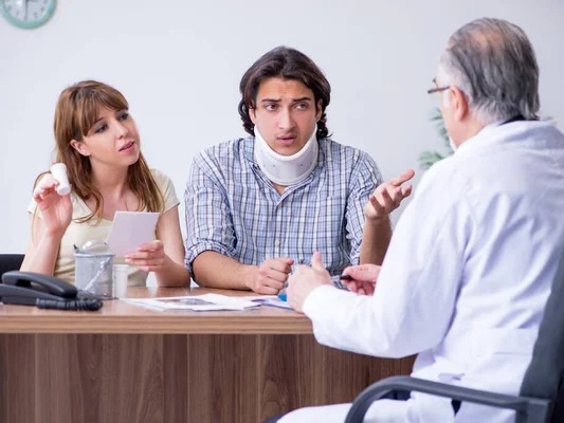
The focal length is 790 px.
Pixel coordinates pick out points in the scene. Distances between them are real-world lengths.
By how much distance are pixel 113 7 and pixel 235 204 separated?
2195 millimetres

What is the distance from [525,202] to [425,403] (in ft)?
1.23

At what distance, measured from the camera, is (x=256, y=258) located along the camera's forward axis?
2.73 metres

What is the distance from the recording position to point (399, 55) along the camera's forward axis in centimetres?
451

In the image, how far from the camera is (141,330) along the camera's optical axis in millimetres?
1693

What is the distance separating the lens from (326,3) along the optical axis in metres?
4.49

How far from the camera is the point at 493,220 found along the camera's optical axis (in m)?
1.28

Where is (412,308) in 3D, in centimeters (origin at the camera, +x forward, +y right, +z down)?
(130, 21, 16)

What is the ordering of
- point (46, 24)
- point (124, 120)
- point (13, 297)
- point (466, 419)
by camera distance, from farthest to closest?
point (46, 24) → point (124, 120) → point (13, 297) → point (466, 419)

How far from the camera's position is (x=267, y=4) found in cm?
448

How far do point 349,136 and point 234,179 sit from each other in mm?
1850

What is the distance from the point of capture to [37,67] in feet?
14.6

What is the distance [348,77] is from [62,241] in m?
2.36

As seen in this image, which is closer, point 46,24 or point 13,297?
point 13,297

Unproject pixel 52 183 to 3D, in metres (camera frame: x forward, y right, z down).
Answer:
(2.21, -0.64, -0.08)

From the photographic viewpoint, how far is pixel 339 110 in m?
4.50

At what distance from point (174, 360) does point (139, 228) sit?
1.19 ft

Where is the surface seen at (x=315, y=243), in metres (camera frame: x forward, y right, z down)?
(2.73, 0.12, 0.11)

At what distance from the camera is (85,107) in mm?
2635

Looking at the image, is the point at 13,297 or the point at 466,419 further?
the point at 13,297

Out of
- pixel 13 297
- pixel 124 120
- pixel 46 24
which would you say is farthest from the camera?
pixel 46 24

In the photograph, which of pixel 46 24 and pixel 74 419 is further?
pixel 46 24

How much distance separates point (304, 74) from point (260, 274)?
34.1 inches
